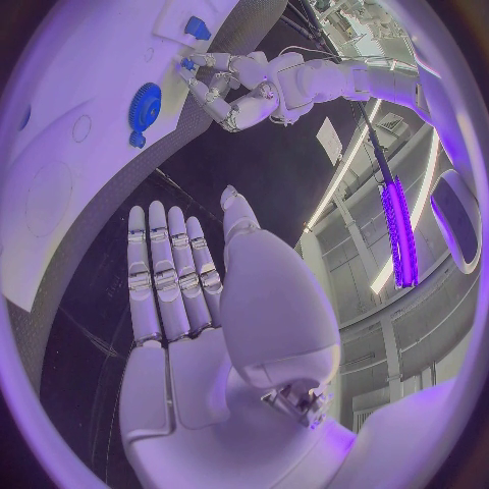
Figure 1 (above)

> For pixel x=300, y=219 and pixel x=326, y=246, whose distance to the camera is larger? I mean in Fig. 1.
pixel x=326, y=246
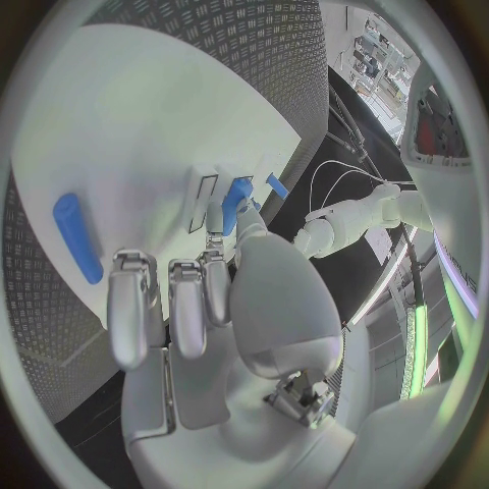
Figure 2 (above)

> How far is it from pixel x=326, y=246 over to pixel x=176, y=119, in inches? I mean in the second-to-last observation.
126.5
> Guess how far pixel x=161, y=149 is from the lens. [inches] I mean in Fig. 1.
11.0
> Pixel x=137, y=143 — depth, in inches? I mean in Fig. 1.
6.0
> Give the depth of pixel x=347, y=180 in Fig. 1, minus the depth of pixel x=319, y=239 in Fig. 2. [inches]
85.1
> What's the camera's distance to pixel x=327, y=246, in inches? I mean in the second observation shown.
12.8
